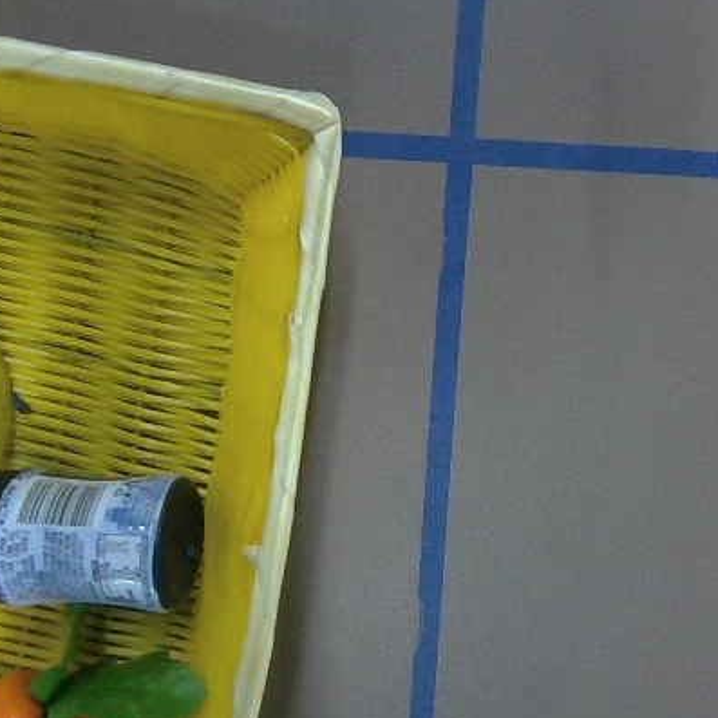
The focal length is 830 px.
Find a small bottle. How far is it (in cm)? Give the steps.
Position in the image: (35, 538)
Endpoints: (72, 602), (77, 479)
Apparent size = √((77 - 72)² + (602 - 479)²) = 123 px
Physical size ≈ 4.3 cm
Depth = focal length × physical size / apparent size = 830 × 4.3 / 123 = 29.0 cm
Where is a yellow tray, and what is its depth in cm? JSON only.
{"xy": [127, 216], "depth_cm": 32.2}
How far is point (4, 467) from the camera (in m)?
0.330
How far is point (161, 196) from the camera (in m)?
0.320
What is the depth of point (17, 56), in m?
0.253
